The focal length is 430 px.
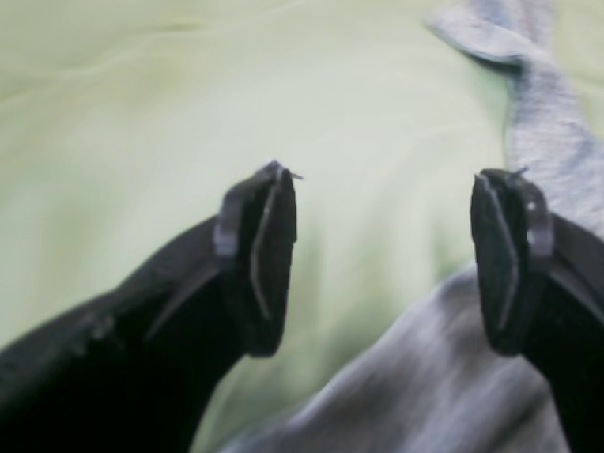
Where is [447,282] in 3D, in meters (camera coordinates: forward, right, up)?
(0.187, 0.066, -0.026)

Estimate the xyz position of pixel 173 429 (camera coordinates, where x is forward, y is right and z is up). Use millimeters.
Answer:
(79, -21, -35)

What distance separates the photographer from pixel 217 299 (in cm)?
8.2

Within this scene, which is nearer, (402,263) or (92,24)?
(402,263)

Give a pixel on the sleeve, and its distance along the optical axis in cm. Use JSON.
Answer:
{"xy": [507, 36], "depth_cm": 25.3}

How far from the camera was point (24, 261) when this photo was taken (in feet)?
0.80

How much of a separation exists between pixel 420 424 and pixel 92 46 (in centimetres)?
30.5

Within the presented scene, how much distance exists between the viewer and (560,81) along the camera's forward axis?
22.9 cm

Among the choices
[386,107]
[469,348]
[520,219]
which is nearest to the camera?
[520,219]

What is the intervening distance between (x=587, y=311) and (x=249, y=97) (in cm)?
23.9

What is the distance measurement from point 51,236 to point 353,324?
0.16 m

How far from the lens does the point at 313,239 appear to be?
0.21 meters

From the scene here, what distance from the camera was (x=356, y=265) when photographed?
20.3 centimetres

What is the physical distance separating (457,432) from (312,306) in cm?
8.1

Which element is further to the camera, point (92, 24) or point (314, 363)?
point (92, 24)

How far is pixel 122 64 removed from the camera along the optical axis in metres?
0.30

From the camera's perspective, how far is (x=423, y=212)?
209 millimetres

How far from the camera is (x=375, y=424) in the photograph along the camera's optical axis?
162 mm
